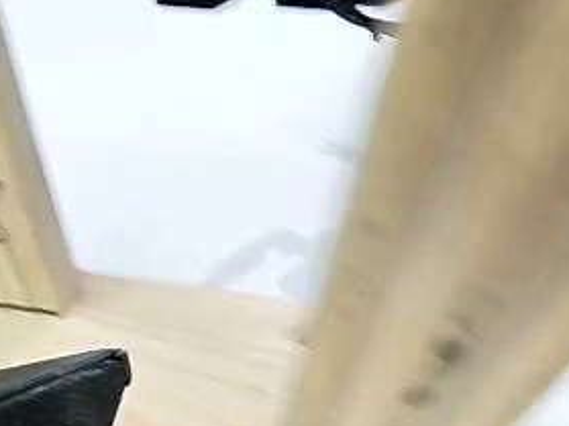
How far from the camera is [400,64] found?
7.8 cm

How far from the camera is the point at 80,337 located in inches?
10.25

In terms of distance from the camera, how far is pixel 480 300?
0.288 feet

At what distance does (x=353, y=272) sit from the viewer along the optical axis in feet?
0.320

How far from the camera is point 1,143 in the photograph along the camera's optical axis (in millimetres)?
243

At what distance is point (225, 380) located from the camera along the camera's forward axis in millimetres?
237

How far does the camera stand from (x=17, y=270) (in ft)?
0.873

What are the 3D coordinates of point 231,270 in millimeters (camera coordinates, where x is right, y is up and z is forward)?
(-28, -31, 338)

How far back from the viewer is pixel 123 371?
0.329 ft

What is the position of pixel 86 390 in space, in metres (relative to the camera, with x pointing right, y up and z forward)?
(-0.028, -0.025, 0.090)

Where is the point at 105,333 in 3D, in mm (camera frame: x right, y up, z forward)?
(-72, -50, 261)

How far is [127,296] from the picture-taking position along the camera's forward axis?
0.920 feet
